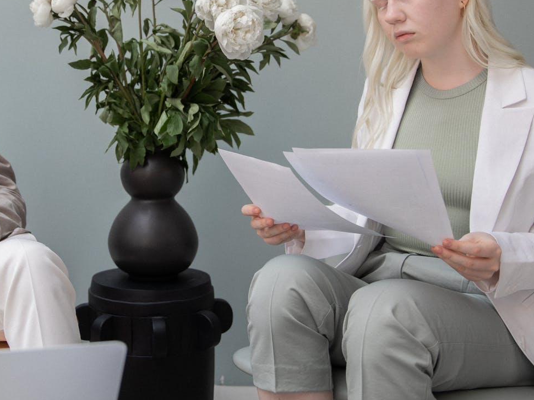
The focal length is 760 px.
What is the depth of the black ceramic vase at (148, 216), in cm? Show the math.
Opposite edges: (157, 152), (157, 279)
True span ≈ 30.9 cm
Apparent span = 279 − 152 = 127 px
Distance = focal length × true span ÷ apparent span = 760 × 30.9 ÷ 127 = 184.9 cm
